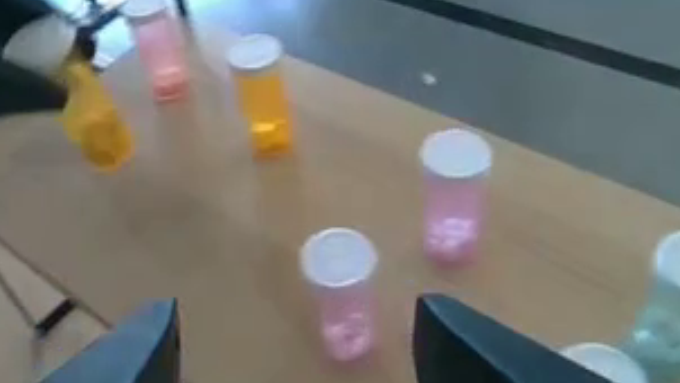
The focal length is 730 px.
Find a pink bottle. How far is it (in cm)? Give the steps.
Position in the image: (453, 152)
Opposite edges: (426, 197), (482, 197)
Apparent size = 482 - 426 = 56 px
Real size ≈ 2.2 cm
Depth = focal length × real size / apparent size = 730 × 2.2 / 56 = 28.7 cm
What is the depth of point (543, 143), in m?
1.678
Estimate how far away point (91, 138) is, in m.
0.285
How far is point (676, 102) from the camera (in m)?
1.693
